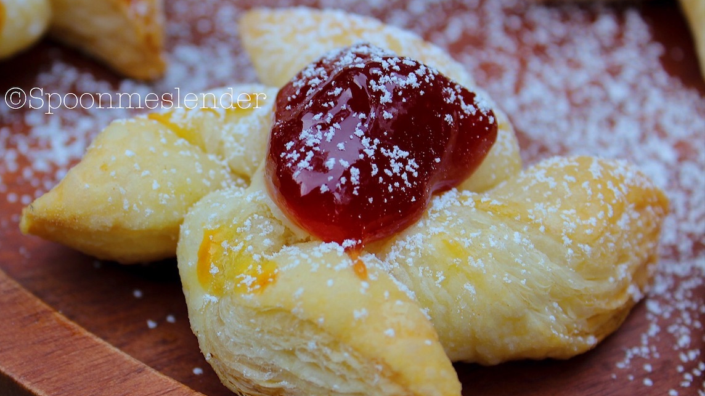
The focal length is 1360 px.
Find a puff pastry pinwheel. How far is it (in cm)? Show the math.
Position in the image: (361, 230)
Endpoints: (70, 170), (642, 289)
Size in pixels = sqrt((642 - 70)^2 + (289 - 170)^2) = 584 px
True size: about 8.0 cm
Depth = focal length * true size / size in pixels = 1360 * 8.0 / 584 = 18.6 cm
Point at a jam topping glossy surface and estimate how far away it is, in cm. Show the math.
Position in the image: (371, 142)
Endpoints: (266, 180), (483, 105)
Size in pixels = sqrt((483 - 266)^2 + (180 - 105)^2) = 230 px
True size: about 3.1 cm
Depth = focal length * true size / size in pixels = 1360 * 3.1 / 230 = 18.3 cm
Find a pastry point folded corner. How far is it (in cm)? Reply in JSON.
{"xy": [315, 335], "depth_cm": 17.3}
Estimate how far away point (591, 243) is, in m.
0.189
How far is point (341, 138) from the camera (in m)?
0.181
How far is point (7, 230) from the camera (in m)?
0.214
